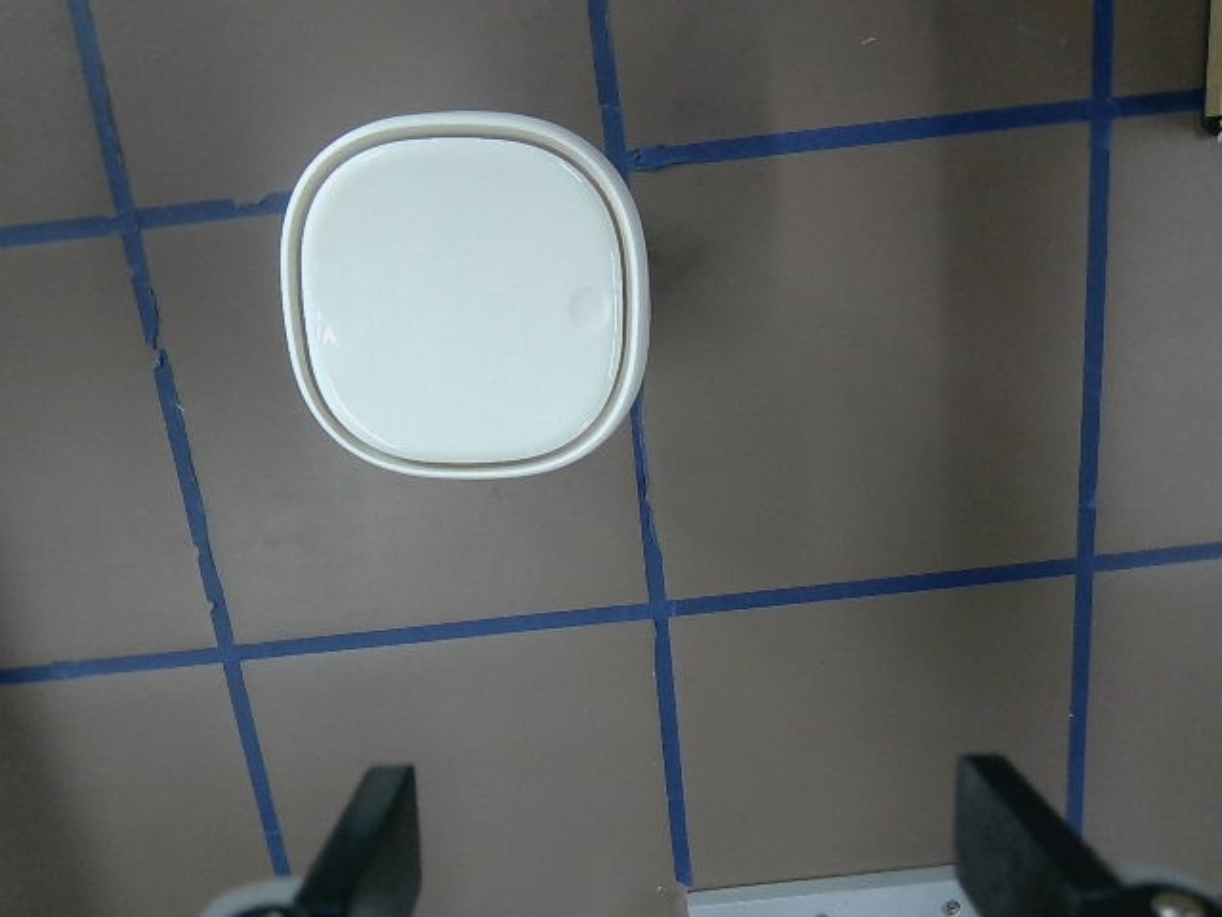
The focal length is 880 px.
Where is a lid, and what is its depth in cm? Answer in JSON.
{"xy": [464, 247], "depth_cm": 30.7}
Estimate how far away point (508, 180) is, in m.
0.302
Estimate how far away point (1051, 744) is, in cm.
52.1
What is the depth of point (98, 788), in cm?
52.2
